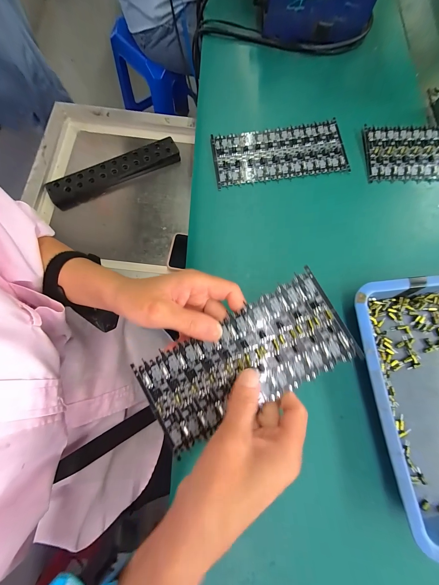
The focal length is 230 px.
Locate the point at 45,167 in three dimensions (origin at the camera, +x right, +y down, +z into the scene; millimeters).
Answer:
(-372, -268, 494)

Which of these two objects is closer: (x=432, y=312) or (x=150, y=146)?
(x=432, y=312)

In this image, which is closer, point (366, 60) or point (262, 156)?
point (262, 156)

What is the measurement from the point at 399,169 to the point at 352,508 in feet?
1.21

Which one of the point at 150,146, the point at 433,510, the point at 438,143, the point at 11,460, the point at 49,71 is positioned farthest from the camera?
the point at 49,71

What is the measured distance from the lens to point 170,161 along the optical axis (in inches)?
20.66

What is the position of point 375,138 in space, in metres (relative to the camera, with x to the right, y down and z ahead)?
(0.199, -0.196, 0.294)

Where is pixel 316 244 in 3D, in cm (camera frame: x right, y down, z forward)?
(14.9, -7.5, 35.6)

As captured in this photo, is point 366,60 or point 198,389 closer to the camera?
point 198,389

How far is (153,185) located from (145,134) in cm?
14.2

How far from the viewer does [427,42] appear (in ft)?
1.20

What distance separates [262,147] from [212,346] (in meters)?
0.26

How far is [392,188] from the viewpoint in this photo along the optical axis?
0.28 m

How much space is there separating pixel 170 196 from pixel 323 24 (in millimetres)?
357

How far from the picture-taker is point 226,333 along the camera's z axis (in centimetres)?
18.6

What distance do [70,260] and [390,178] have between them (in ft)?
1.27

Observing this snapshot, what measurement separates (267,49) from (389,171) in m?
0.27

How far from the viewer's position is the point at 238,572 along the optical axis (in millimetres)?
193

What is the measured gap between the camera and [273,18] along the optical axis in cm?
32.3

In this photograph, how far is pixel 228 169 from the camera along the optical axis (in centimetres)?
29.2

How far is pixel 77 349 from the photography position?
0.32 metres

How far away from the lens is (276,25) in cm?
33.0

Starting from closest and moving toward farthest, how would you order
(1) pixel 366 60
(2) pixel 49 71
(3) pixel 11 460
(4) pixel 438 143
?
(3) pixel 11 460 → (4) pixel 438 143 → (1) pixel 366 60 → (2) pixel 49 71
